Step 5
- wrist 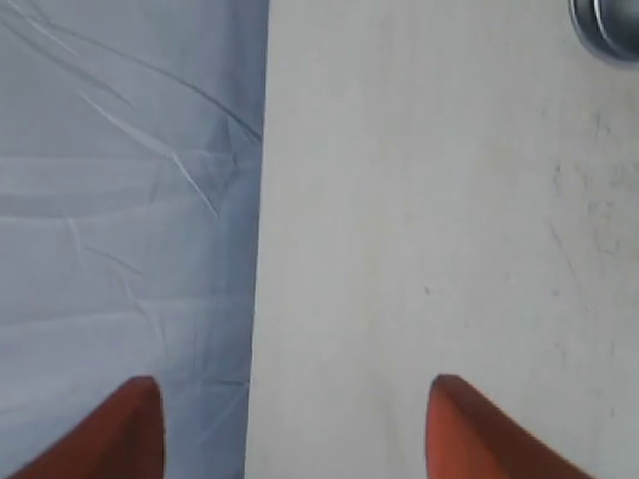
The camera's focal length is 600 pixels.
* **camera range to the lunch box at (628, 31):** 256 millimeters.
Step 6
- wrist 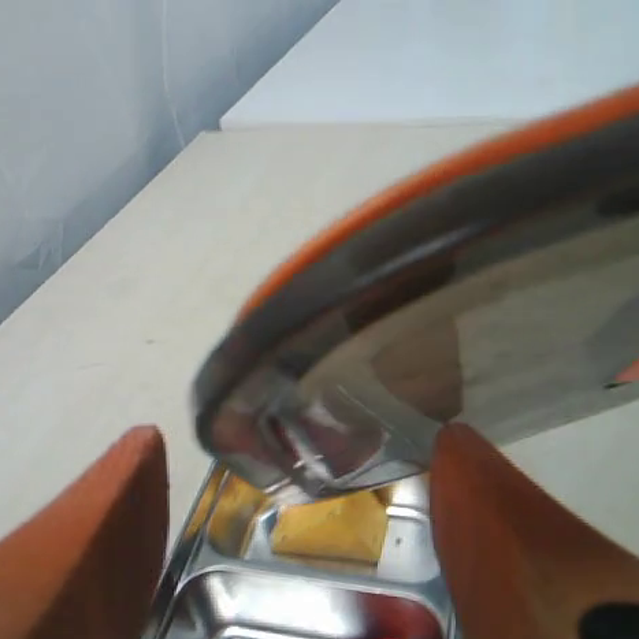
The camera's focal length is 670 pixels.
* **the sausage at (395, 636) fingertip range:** 277 millimeters.
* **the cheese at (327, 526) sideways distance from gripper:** 19 millimeters right.
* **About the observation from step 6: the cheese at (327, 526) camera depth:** 391 millimeters.
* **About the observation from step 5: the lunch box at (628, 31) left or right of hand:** Right.
